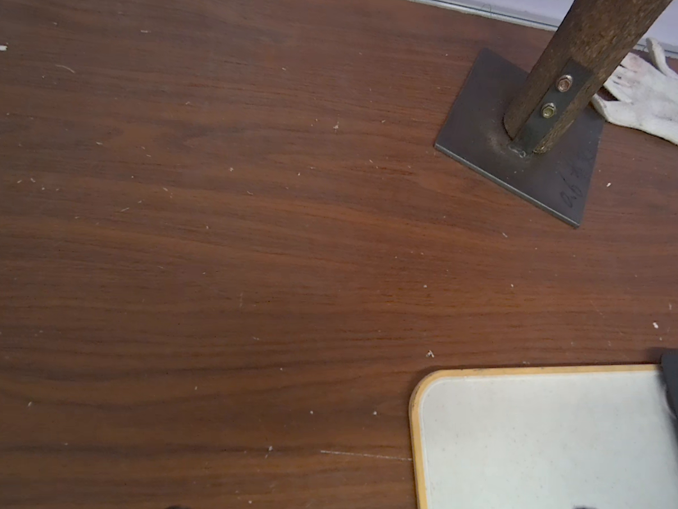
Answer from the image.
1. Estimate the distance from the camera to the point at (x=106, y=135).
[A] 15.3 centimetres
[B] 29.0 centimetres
B
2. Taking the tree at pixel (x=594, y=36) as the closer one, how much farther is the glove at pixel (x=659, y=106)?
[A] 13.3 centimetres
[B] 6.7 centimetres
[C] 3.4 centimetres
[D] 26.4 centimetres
A
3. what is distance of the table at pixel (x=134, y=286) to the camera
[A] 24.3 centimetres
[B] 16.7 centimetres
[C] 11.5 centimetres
A
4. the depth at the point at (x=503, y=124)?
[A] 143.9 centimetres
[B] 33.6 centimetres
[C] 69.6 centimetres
B
